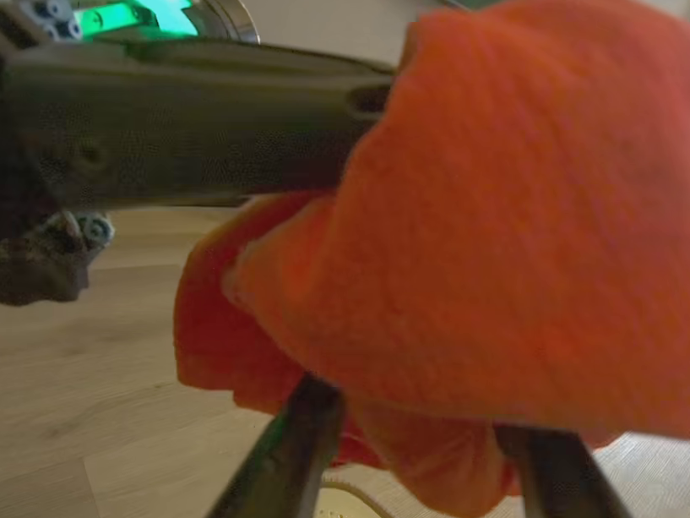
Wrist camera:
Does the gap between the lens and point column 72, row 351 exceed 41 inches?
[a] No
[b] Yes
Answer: a
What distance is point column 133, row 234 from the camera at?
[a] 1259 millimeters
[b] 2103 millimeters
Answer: a
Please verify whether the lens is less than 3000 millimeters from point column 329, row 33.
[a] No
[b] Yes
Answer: b
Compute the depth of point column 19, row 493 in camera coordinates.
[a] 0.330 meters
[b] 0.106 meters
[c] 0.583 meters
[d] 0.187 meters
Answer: c
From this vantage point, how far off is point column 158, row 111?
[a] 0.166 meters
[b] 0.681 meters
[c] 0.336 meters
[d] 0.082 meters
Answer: d
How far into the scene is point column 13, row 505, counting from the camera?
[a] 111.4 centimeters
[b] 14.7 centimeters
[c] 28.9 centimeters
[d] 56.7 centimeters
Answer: d
